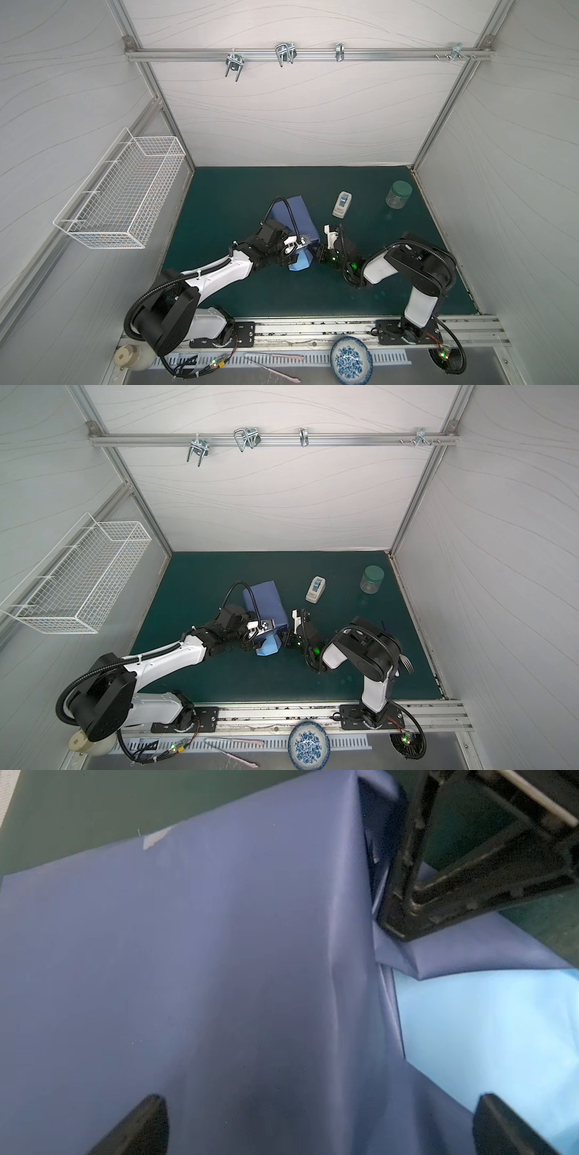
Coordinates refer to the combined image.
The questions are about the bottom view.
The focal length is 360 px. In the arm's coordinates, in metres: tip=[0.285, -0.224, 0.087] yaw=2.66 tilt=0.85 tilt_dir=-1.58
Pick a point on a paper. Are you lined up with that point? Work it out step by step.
Paper: pixel (156, 966)
Going straight down, the gripper lands at: (398, 1078)
Offset right in the picture ≈ -0.092 m
Offset up in the picture ≈ 0.046 m
Picture right, in the arm's axes = (cos(yaw), sin(yaw)) = (cos(2.66), sin(2.66)) = (-0.886, 0.463)
Picture up, in the arm's axes = (-sin(yaw), cos(yaw)) = (-0.463, -0.886)
Move = offset right * picture right + offset up * picture up = -0.092 * (-0.886, 0.463) + 0.046 * (-0.463, -0.886) = (0.060, -0.083) m
Target = tip + move = (0.285, -0.224) + (0.060, -0.083) = (0.345, -0.307) m
Distance to move = sqrt(0.060^2 + (-0.083)^2) = 0.102 m
Lined up (within 0.02 m)? 0.102 >= 0.02, so no
